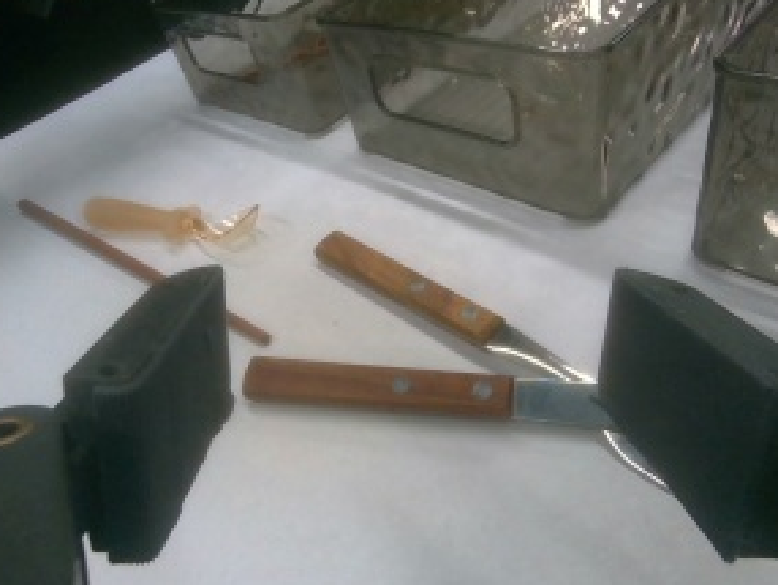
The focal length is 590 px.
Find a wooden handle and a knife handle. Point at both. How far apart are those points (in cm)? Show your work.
Wooden handle: pixel (344, 254), depth ≈ 26.2 cm
Knife handle: pixel (284, 379), depth ≈ 21.5 cm
Offset in the image plane ≈ 5.0 cm
Depth offset = 26.2 - 21.5 = 4.7 cm
Total distance = √(offset in the image plane² + depth offset²) = √(5.0² + 4.7²) = 6.9 cm
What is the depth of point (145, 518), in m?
0.068
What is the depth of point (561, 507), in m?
0.168
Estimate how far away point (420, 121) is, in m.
0.286
